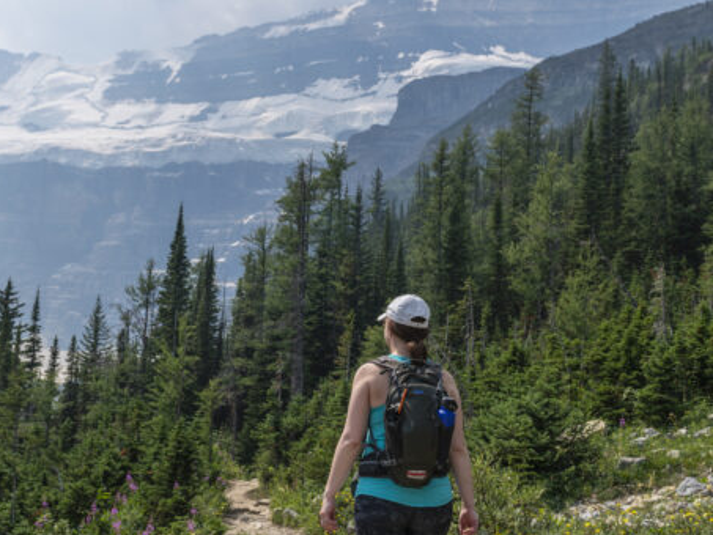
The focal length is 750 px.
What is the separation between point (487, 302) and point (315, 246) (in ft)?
42.9

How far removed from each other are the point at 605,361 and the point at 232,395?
28.9 meters

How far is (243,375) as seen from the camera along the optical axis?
1943 inches

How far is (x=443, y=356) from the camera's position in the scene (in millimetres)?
37812

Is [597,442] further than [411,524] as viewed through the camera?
Yes

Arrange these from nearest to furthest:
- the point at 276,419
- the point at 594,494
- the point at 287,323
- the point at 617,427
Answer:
the point at 594,494, the point at 617,427, the point at 276,419, the point at 287,323

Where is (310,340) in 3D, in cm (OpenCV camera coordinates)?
(-309, 516, 5156)

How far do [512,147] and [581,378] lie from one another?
48.1 m

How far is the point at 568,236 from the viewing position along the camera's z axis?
193 feet

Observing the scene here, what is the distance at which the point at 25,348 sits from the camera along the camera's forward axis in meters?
80.0

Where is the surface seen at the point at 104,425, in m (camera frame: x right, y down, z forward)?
(-15.41, 9.84, 46.18)

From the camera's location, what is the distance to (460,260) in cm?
5741

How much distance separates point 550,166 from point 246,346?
101 ft

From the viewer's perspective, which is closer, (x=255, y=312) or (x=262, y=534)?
(x=262, y=534)

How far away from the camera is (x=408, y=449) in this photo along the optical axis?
4448mm

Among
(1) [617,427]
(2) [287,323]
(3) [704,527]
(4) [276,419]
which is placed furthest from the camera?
(2) [287,323]

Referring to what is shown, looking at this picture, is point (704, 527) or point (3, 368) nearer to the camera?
point (704, 527)

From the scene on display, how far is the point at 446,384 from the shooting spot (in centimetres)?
481

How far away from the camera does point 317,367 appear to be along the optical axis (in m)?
51.4

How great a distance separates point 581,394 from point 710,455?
25.5 ft

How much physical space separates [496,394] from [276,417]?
15885 millimetres

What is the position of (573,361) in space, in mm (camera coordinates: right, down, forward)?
(8332, 3651, 28370)

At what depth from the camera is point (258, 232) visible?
4642cm
